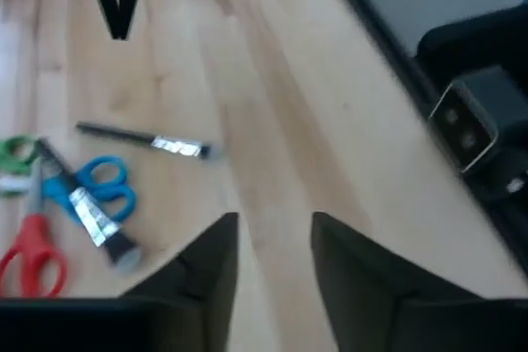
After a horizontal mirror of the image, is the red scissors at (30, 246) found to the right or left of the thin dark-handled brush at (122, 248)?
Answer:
right
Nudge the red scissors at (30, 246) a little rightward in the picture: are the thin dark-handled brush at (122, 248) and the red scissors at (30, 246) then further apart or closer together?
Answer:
closer together
